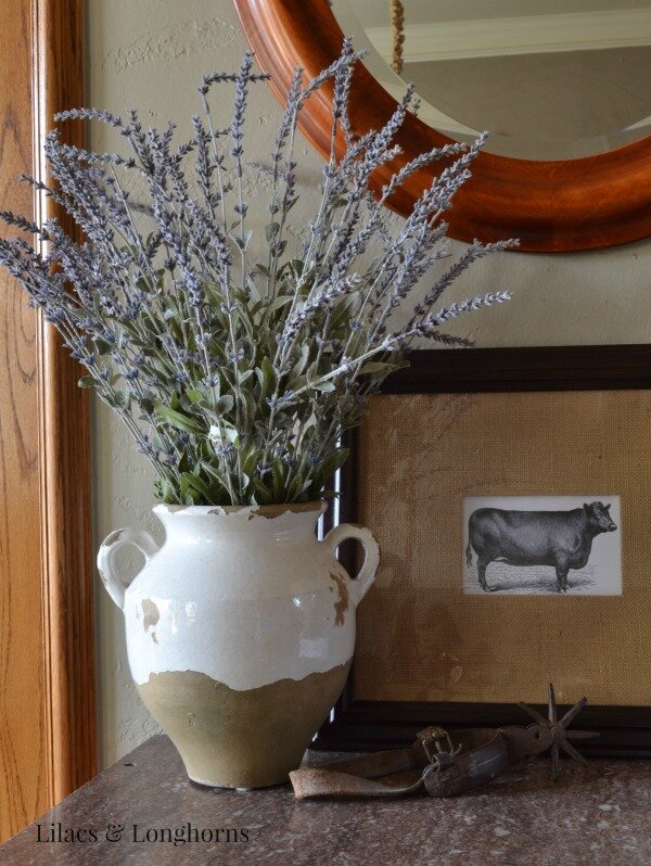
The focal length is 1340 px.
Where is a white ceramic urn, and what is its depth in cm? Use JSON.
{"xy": [239, 633], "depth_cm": 116.1}
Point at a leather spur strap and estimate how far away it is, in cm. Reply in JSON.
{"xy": [411, 768], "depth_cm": 124.4}
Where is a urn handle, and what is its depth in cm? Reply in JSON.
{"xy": [111, 564], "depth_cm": 127.4}
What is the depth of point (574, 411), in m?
1.36
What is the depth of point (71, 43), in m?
1.47
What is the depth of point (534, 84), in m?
1.35
